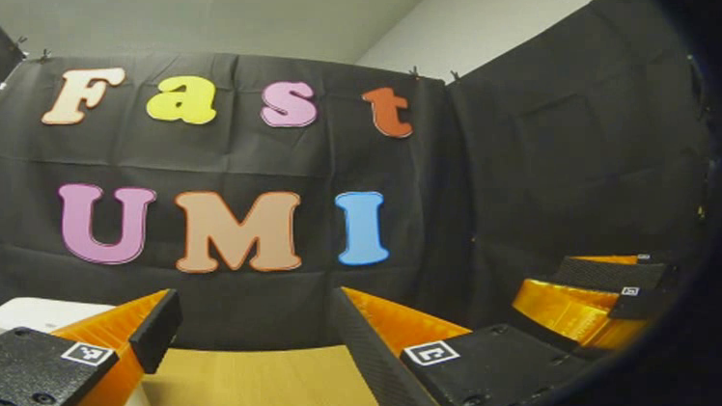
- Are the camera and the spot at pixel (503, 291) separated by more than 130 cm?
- no
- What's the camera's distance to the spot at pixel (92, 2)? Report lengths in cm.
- 103 cm
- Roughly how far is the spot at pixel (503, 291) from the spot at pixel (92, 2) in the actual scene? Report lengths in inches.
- 114 in
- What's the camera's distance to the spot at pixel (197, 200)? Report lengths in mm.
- 723 mm
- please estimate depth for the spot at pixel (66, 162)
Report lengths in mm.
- 552 mm
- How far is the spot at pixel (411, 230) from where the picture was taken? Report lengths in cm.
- 92 cm
